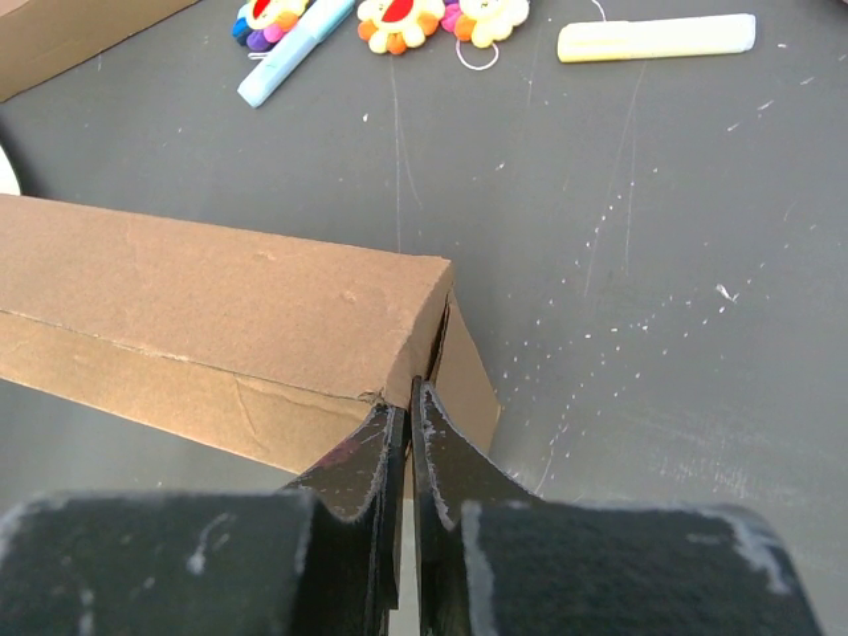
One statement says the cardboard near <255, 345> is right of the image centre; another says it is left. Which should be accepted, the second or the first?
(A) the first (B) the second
B

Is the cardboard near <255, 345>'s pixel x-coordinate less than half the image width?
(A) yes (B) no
A

